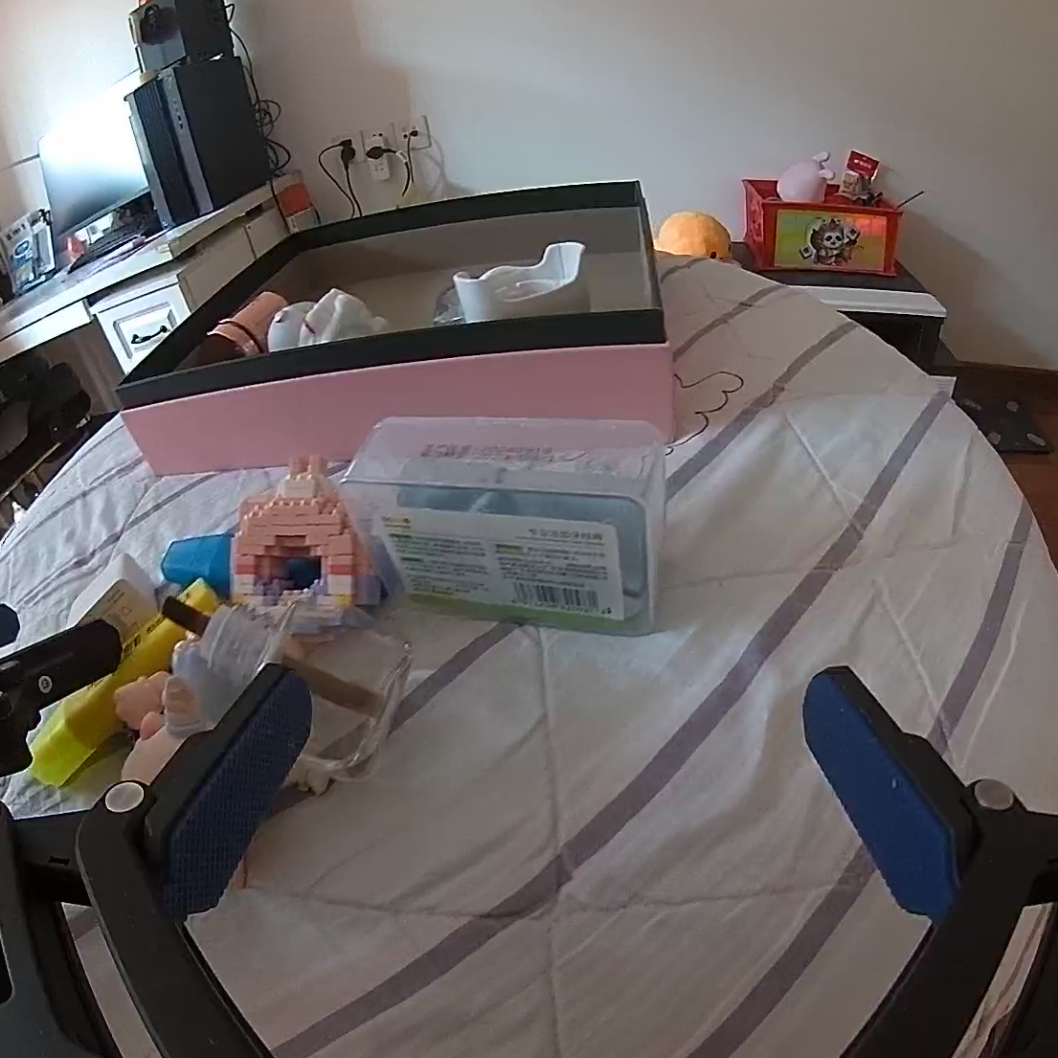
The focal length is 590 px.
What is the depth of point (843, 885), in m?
0.106
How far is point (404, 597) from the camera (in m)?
0.195
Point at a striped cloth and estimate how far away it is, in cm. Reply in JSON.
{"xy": [598, 870], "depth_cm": 12.1}
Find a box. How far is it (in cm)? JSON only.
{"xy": [518, 520], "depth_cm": 15.0}
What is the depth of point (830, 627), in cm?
16.1
